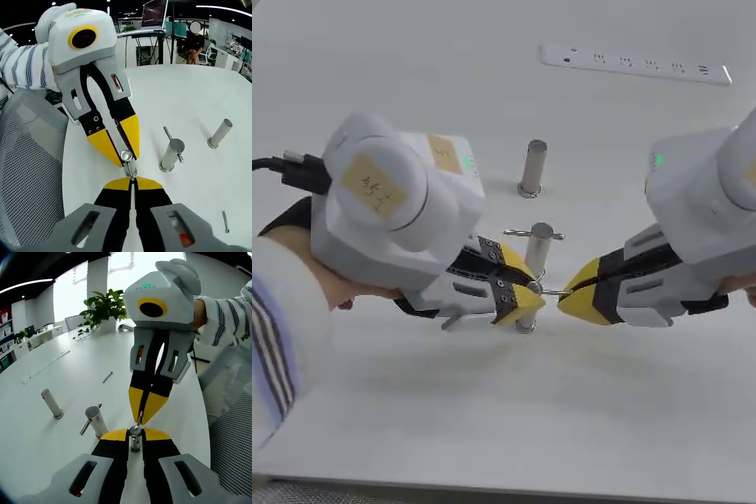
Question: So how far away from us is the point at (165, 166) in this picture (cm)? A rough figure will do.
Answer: About 15 cm.

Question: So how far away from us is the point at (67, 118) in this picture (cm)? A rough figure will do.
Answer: About 27 cm.

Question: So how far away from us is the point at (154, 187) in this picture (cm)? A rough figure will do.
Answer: About 8 cm.

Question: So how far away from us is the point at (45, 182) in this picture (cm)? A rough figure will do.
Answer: About 15 cm.

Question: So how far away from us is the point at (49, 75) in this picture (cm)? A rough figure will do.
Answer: About 15 cm.

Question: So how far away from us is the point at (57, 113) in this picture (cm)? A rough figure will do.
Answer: About 25 cm.

